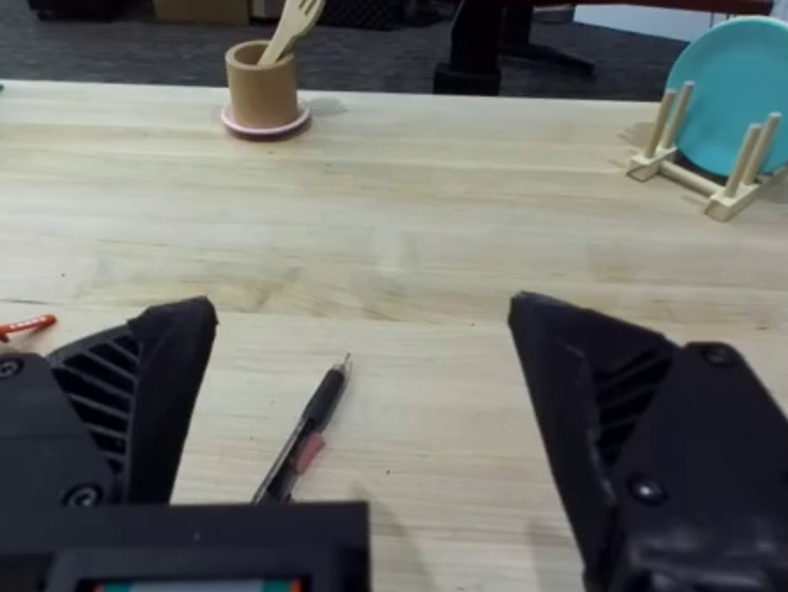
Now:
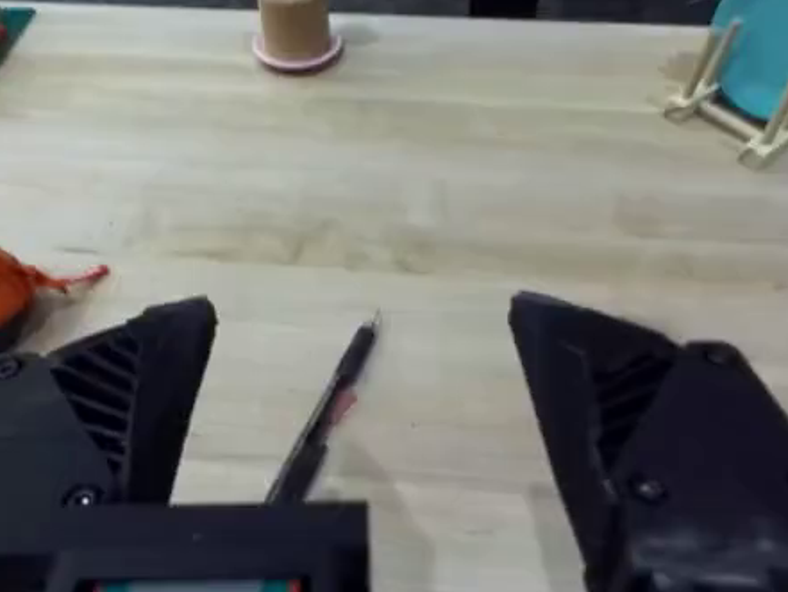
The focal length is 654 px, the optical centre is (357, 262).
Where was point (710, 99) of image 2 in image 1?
[670, 159]
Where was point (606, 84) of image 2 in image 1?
[569, 149]
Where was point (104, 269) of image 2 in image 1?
[50, 318]
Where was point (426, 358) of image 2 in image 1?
[400, 403]
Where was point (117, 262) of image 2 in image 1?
[65, 311]
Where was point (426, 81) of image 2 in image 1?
[392, 146]
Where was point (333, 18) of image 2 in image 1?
[301, 93]
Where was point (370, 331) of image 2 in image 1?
[340, 375]
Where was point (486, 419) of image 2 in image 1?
[469, 465]
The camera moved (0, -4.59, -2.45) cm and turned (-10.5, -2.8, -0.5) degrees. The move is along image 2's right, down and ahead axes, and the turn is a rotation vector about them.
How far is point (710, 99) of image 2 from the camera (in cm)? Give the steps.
Match in image 1: (670, 159)
Lens distortion: small
With the camera's turn undone = (670, 159) rotated by (10.5, 2.8, 0.5) degrees = (728, 30)
Disparity in y = 30 - 99 = -69 px
Pixels from centre = 30 - 262 = -232 px
Depth = (focal length * move down - pixels from centre * move ahead) / disparity = (654 * (-4.59) - (-232) * (-2.45)) / (-69) = (-3001.86 - 568.4) / (-69) = -3570.26 / (-69) = 51.7 cm
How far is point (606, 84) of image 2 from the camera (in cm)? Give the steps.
Match in image 1: (569, 149)
Lens distortion: small
With the camera's turn undone = (569, 149) rotated by (10.5, 2.8, 0.5) degrees = (618, 19)
Disparity in y = 19 - 84 = -65 px
Pixels from centre = 19 - 262 = -243 px
Depth = (focal length * move down - pixels from centre * move ahead) / disparity = (654 * (-4.59) - (-243) * (-2.45)) / (-65) = (-3001.86 - 595.35) / (-65) = -3597.21 / (-65) = 55.3 cm
